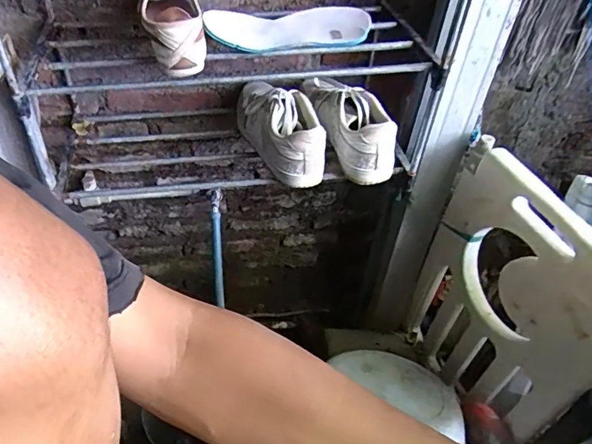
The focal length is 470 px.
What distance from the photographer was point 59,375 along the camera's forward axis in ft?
0.462

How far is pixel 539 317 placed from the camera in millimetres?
787

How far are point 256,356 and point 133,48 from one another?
64.4cm

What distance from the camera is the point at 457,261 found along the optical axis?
37.65 inches

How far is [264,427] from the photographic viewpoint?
29.6cm

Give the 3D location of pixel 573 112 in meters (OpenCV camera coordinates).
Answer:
(0.549, -0.219, 1.024)

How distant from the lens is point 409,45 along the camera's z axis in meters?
0.710

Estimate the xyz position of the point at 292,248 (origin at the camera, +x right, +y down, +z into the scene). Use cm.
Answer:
(-1.4, 6.7, 117.4)

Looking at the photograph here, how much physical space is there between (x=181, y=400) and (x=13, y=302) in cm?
20.0

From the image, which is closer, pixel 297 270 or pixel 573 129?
pixel 573 129

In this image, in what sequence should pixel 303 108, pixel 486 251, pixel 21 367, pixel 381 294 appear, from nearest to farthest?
pixel 21 367 → pixel 303 108 → pixel 381 294 → pixel 486 251

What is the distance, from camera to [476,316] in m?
0.954

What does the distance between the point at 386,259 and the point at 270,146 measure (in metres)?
0.544

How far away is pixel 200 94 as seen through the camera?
34.16 inches

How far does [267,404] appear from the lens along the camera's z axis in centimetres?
29.6

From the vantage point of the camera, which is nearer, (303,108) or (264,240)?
(303,108)

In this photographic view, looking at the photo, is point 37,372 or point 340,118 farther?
point 340,118

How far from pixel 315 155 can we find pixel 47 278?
1.872 feet

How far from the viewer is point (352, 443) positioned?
29.5 cm

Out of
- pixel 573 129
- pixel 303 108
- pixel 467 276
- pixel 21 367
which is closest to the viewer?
pixel 21 367

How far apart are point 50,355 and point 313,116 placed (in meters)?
0.642

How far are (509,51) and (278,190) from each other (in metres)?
0.507

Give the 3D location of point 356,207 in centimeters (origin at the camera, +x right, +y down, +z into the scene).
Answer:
(13.4, -3.3, 110.7)
